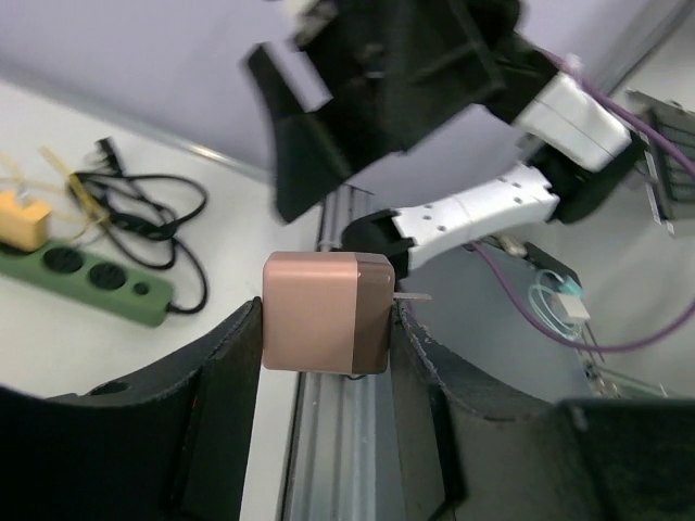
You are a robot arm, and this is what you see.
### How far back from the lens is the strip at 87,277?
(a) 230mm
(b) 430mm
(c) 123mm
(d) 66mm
b

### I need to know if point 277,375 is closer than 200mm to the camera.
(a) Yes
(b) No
b

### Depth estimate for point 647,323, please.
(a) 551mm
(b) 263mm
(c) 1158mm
c

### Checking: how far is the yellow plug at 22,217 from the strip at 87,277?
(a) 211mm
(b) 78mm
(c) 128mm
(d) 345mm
b

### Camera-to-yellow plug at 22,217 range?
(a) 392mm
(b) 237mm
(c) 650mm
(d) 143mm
a

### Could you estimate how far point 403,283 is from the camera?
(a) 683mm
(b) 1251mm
a

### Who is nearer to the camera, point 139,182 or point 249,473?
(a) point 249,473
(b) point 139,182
a

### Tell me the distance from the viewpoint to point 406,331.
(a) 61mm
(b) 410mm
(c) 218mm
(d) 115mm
d

